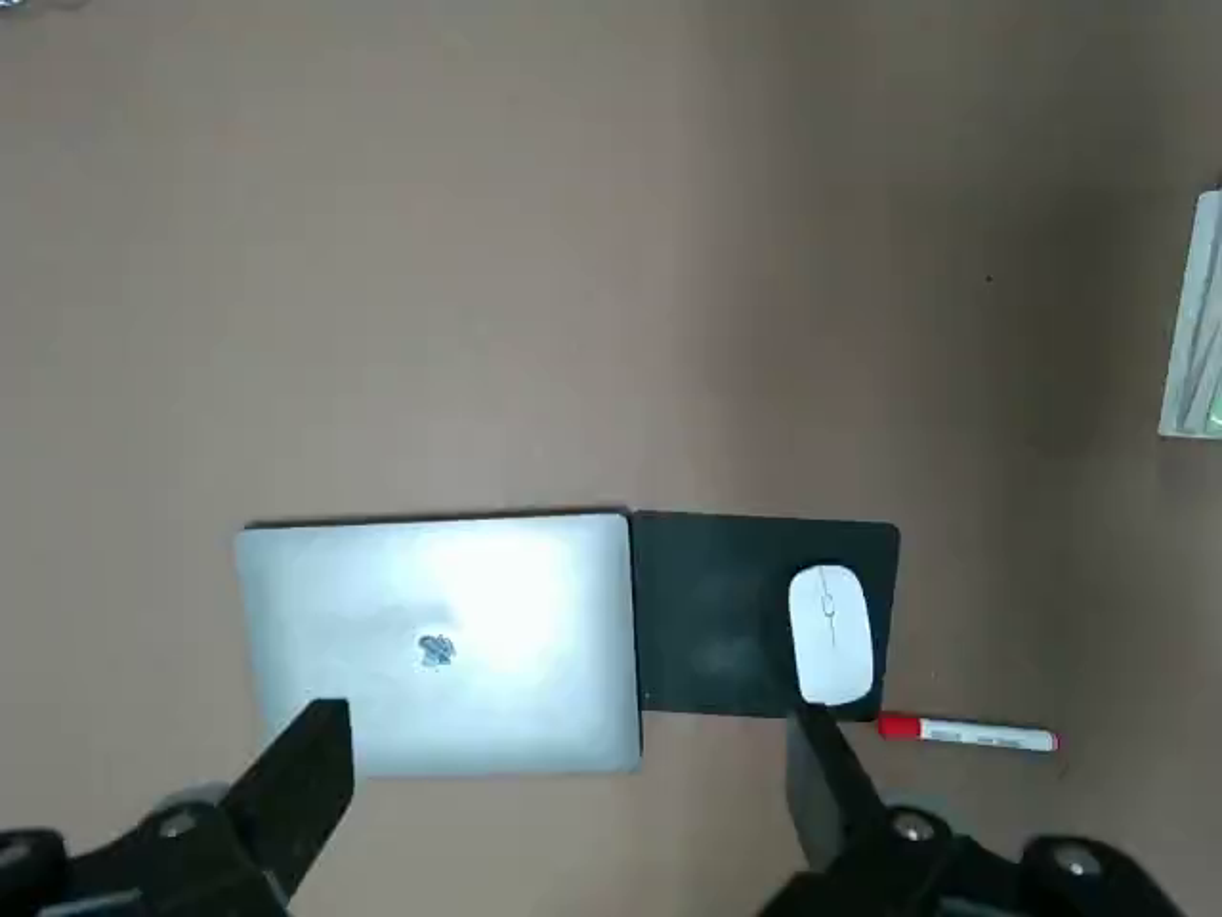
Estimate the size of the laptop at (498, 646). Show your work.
Actual size ≈ 30.2 cm
Edges: (253, 656), (633, 641)
Size in the image = sqrt((633 - 253)^2 + (656 - 641)^2) = 380 px
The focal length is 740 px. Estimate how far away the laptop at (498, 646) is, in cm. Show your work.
Distance from the camera = focal length * actual size / size in the image = 740 * 30.2 / 380 = 58.8 cm
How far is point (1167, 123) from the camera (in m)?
0.513
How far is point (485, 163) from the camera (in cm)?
52.8
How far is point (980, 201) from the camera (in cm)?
52.4
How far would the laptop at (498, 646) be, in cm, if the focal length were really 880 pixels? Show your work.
Distance from the camera = focal length * actual size / size in the image = 880 * 30.2 / 380 = 69.9 cm
